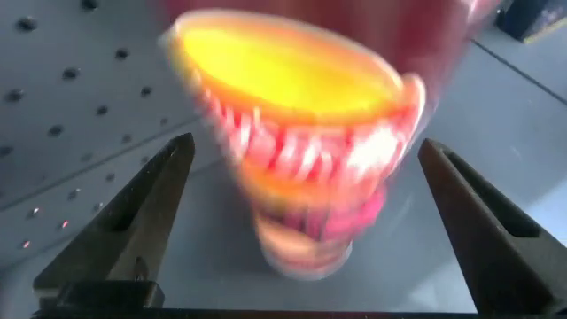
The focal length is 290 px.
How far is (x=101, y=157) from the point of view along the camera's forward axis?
0.568 feet

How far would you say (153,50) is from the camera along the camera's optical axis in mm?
142

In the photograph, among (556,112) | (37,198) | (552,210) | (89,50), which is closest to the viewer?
(89,50)

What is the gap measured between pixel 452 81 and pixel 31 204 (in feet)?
1.138

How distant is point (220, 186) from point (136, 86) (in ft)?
0.320

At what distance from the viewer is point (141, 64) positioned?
144 millimetres

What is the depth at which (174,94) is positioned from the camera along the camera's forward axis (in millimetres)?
167

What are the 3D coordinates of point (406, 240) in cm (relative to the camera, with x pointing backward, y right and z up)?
(-19.9, 8.5, -5.4)

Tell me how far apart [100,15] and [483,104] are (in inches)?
11.68

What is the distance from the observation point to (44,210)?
0.180 m

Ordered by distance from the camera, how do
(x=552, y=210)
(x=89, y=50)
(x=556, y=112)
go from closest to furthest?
(x=89, y=50), (x=552, y=210), (x=556, y=112)

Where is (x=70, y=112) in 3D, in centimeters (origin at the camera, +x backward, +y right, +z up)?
(-14.4, -10.6, 2.5)

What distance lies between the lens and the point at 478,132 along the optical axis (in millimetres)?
246

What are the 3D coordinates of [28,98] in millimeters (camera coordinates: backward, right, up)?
(-129, -115, 29)

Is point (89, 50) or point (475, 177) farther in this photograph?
point (89, 50)

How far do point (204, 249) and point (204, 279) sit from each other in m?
0.020

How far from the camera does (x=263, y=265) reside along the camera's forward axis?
0.634ft

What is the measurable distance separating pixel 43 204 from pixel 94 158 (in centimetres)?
4.5

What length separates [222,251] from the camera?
19.9 cm

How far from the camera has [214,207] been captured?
216mm

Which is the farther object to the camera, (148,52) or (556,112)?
(556,112)

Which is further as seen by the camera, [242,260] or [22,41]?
[242,260]

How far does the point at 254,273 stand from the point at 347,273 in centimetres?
6.1
